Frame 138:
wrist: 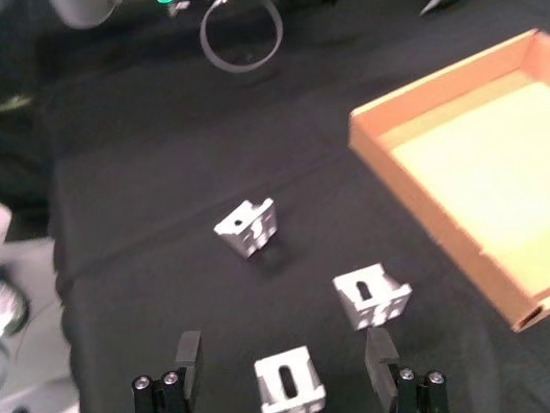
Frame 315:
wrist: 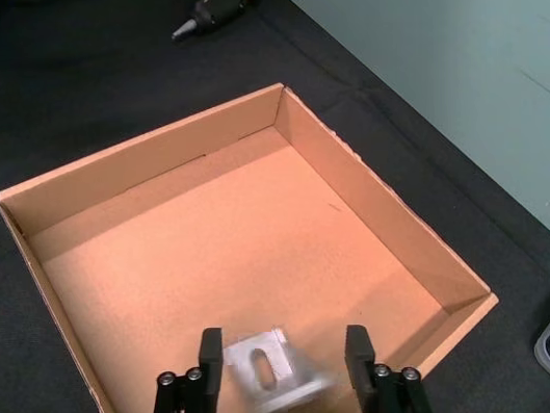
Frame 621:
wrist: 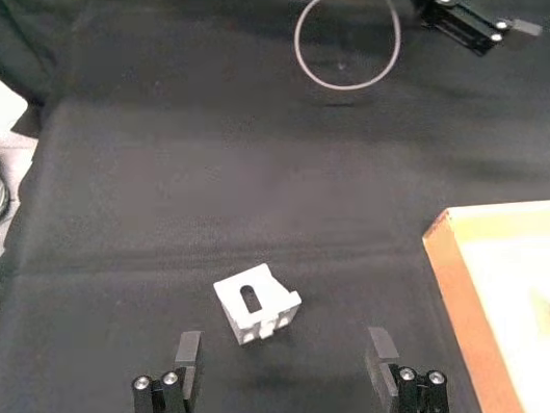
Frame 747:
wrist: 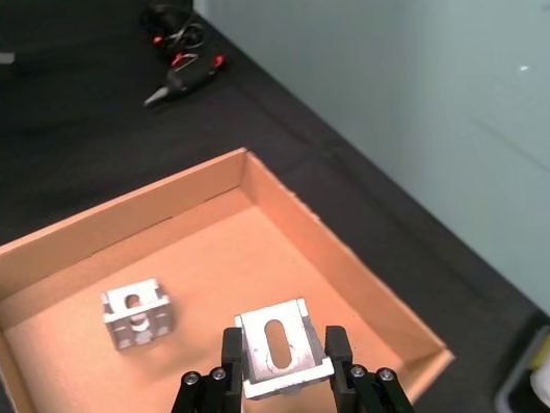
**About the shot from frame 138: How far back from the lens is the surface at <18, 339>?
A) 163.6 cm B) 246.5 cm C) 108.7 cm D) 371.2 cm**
C

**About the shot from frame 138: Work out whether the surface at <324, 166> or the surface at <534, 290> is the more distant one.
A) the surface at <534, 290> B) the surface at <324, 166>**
B

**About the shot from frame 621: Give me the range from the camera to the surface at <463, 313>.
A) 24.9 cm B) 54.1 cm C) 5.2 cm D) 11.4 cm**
A

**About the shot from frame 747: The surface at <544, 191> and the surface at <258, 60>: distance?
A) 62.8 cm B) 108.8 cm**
A

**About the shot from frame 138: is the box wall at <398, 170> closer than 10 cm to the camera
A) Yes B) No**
B

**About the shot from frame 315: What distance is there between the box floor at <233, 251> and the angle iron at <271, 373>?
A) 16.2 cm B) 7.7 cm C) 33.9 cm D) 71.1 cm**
B

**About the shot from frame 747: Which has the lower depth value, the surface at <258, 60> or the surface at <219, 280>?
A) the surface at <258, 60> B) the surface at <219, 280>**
B

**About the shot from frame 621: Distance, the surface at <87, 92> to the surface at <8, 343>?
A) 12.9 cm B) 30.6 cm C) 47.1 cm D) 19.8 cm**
D

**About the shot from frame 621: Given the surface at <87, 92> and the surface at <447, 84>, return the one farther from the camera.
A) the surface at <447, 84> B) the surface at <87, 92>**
A

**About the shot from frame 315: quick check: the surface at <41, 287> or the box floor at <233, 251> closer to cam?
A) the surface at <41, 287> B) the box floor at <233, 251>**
A

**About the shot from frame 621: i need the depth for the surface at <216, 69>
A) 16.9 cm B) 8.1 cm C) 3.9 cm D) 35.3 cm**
D

